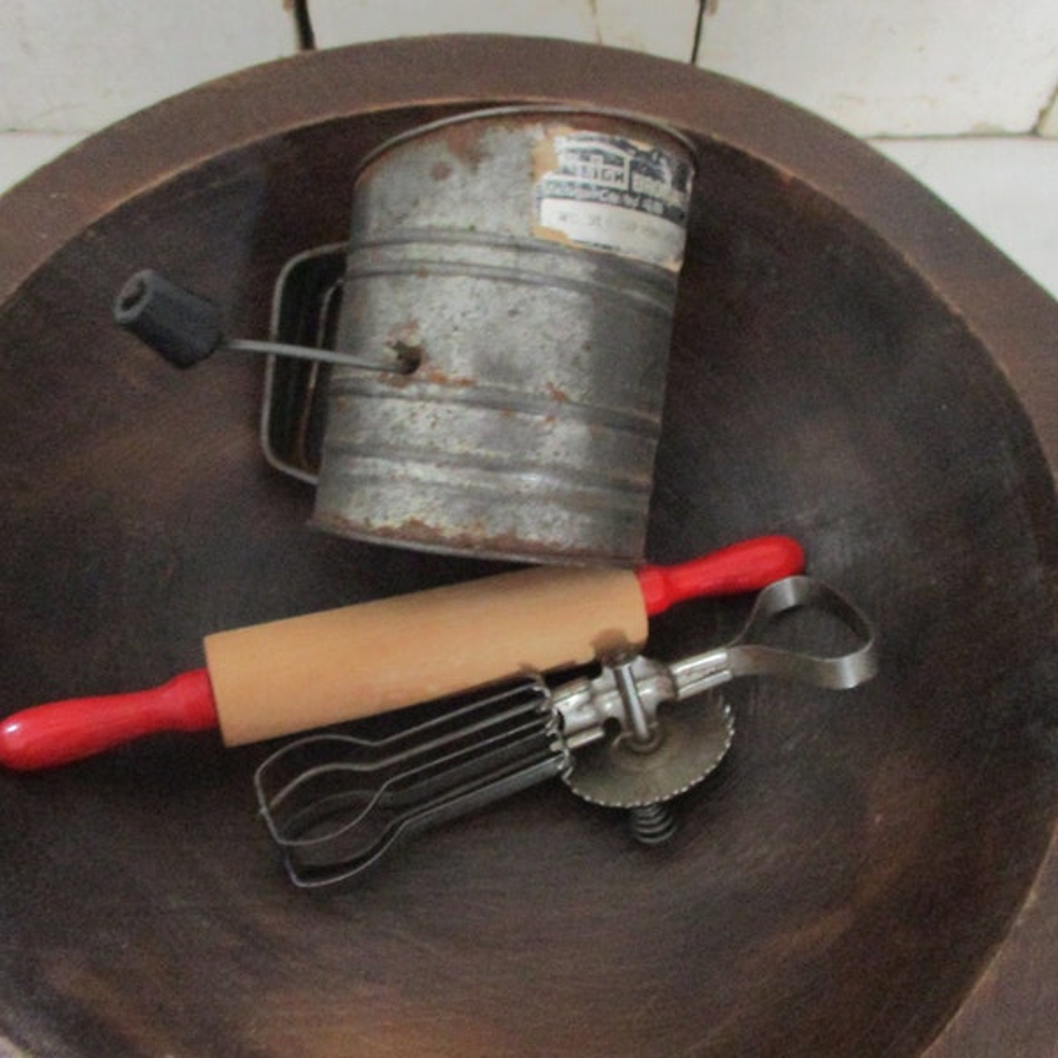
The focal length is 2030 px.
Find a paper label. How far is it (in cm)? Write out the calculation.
Position in the image: (614, 198)
Edge pixels: (538, 171), (686, 223)
Size in pixels = √((686 − 538)² + (223 − 171)²) = 157 px
Physical size ≈ 3.5 cm
Depth = focal length × physical size / size in pixels = 2030 × 3.5 / 157 = 45.3 cm
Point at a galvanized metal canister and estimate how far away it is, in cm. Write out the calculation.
Position in the image: (508, 337)
Edge pixels: (459, 549), (561, 111)
Size in pixels = √((561 − 459)² + (549 − 111)²) = 450 px
Physical size ≈ 10.0 cm
Depth = focal length × physical size / size in pixels = 2030 × 10.0 / 450 = 45.1 cm
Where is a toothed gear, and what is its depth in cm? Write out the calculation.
Position in the image: (656, 764)
Edge pixels: (573, 792), (734, 722)
Size in pixels = √((734 − 573)² + (792 − 722)²) = 176 px
Physical size ≈ 4.4 cm
Depth = focal length × physical size / size in pixels = 2030 × 4.4 / 176 = 50.8 cm
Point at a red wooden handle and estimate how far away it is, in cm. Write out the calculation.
Position in the image: (722, 572)
Edge pixels: (642, 591), (803, 551)
Size in pixels = √((803 − 642)² + (591 − 551)²) = 166 px
Physical size ≈ 4.1 cm
Depth = focal length × physical size / size in pixels = 2030 × 4.1 / 166 = 50.1 cm
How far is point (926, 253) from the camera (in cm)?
48.1
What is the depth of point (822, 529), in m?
0.516
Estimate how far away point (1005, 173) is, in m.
0.629
